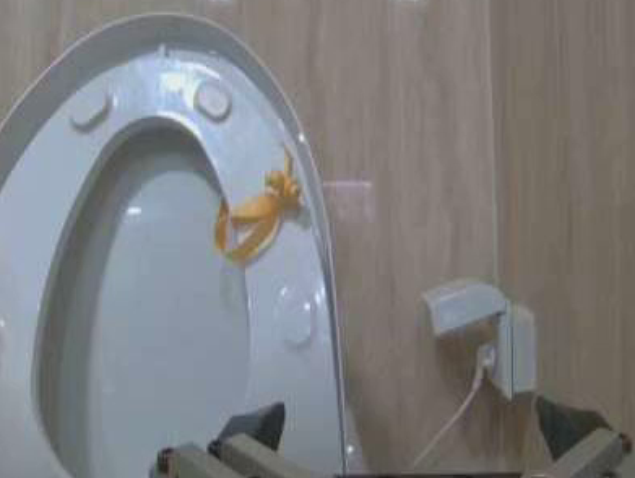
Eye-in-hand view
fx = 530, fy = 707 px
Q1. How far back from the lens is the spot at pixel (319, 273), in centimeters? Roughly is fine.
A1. Looks like 51 cm.

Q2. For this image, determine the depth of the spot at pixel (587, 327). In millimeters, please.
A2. Close to 541 mm.

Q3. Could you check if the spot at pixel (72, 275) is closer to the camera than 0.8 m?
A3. yep

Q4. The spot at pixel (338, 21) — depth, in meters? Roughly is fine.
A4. About 0.86 m from the camera.

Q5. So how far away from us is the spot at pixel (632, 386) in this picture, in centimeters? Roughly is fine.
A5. Its depth is about 46 cm.

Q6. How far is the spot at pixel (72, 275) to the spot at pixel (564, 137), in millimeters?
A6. My estimate is 560 mm.

